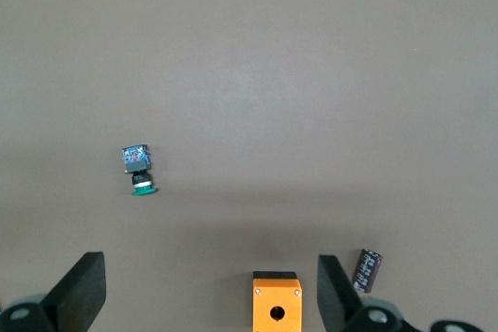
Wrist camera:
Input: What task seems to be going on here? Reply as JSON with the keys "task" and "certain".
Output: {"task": "possibly picking up small objects from a flat surface", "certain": false}
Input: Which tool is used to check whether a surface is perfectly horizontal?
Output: A spirit level
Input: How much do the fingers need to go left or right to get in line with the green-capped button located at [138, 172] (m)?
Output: Left by 0.145 m.
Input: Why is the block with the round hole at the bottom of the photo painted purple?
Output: It isn't purple; the block is orange with a black top.
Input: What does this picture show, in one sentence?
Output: Dark gripper fingers and an orange block with a dark hole are at the bottom edge of a plain grey surface, with a small blue, black and green part and a dark cylinder with pale lettering lying on it.
